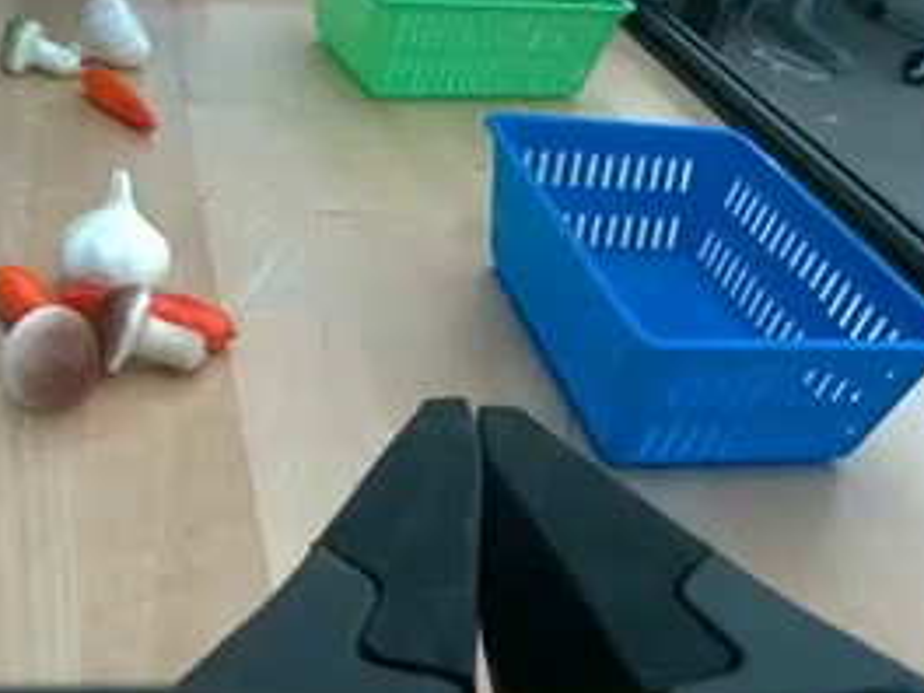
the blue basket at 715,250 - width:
5.2 inches
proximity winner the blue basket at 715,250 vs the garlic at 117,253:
The garlic
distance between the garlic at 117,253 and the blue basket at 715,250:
9.4 inches
